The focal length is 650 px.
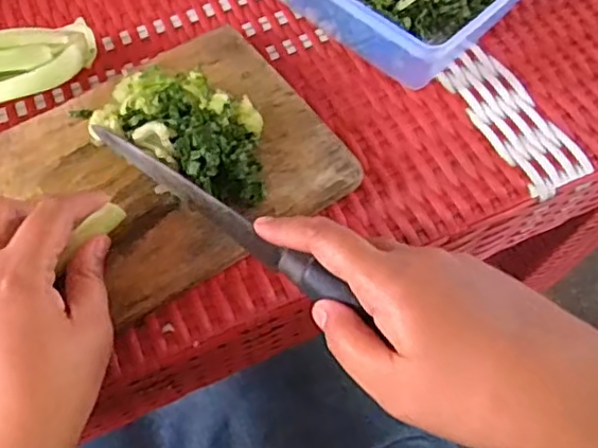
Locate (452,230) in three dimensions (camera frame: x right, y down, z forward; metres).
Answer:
(0.090, 0.002, 0.398)

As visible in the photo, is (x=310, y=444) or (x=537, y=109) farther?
(x=310, y=444)

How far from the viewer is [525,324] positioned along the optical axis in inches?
11.06

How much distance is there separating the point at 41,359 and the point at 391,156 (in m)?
0.239

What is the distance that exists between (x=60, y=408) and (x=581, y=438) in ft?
0.700

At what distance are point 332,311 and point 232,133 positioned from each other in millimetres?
126

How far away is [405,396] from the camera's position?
283 millimetres

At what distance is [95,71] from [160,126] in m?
0.097

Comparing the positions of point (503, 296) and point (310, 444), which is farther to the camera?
point (310, 444)

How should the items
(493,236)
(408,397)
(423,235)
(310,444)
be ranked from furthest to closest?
(310,444) → (493,236) → (423,235) → (408,397)

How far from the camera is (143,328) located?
0.355 metres

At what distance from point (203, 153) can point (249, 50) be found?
10.2 centimetres

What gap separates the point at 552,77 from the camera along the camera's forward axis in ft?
1.487

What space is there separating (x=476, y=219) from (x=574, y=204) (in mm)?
94

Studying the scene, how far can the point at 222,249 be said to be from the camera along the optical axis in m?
0.363

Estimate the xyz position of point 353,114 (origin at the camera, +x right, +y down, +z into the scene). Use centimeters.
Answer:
(3.6, -7.4, 43.1)

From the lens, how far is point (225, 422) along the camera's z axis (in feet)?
1.914

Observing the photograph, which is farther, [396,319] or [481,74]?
[481,74]

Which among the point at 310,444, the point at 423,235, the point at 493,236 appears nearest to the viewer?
the point at 423,235

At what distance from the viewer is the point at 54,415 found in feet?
0.952

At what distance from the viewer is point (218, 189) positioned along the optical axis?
1.226 feet

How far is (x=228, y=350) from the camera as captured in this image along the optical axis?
0.383 m

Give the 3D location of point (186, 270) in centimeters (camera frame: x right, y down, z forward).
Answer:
(-6.3, 2.5, 35.6)
